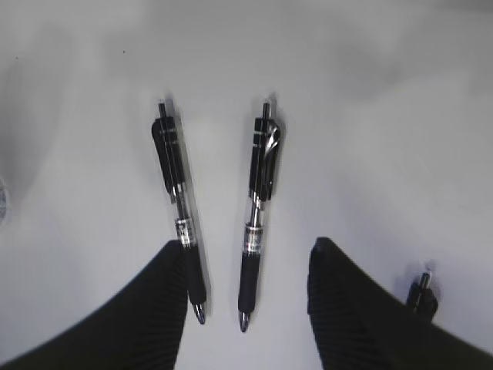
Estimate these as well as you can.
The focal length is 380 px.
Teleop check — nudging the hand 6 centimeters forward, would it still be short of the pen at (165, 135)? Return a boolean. true
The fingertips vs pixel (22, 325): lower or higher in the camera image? The fingertips are higher in the camera image.
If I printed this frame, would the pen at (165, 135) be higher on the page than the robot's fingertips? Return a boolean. True.
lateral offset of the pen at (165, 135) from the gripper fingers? Should be 4.7 centimeters to the left.
